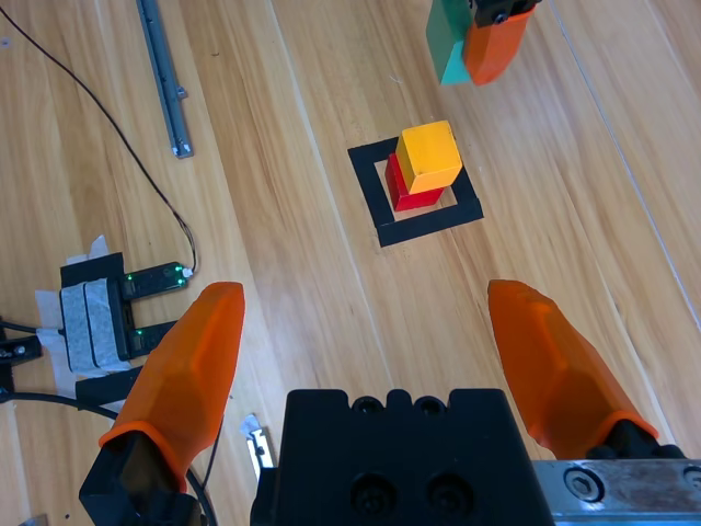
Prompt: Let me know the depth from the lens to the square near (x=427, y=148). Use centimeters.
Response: About 33.0 cm

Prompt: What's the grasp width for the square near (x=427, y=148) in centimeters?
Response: About 4.5 cm

